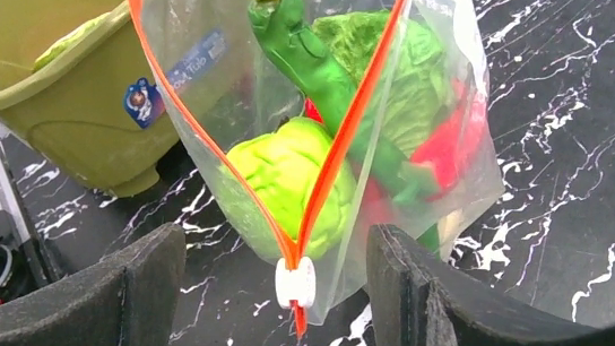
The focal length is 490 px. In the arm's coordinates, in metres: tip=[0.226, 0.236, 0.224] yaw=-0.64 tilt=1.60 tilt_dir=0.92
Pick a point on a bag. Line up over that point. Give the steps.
Bag: at (322, 91)
Spot straight below the gripper: (304, 273)
Gap right in the image ≈ 0.014 m
Gap up in the image ≈ 0.079 m
Image right, in the arm's axes = (cos(yaw), sin(yaw)) = (cos(-0.64), sin(-0.64)) = (0.802, -0.597)
Image up, in the arm's axes = (-sin(yaw), cos(yaw)) = (0.597, 0.802)
Move = gap right × image right + gap up × image up = 0.014 × (0.802, -0.597) + 0.079 × (0.597, 0.802) = (0.058, 0.055) m
Goal = tip + move = (0.226, 0.236) + (0.058, 0.055) = (0.284, 0.291) m
Length of the move = √(0.058² + 0.055²) = 0.080 m
Lined up before moving (within 0.02 m)? 0.080 ≥ 0.02, so no
